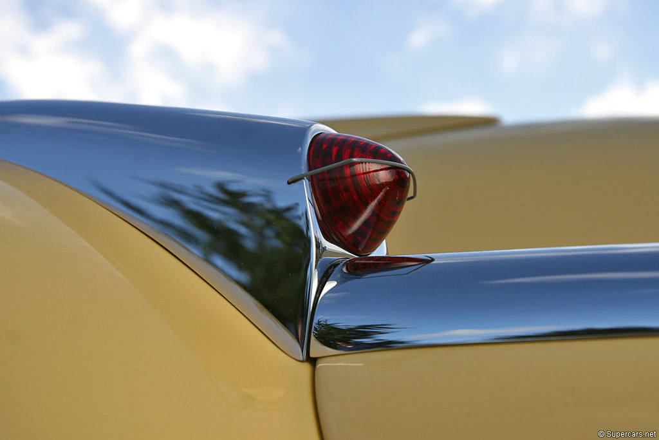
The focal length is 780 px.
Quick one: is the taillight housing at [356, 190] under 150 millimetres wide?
Yes
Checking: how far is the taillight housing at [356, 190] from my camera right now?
74.1 centimetres
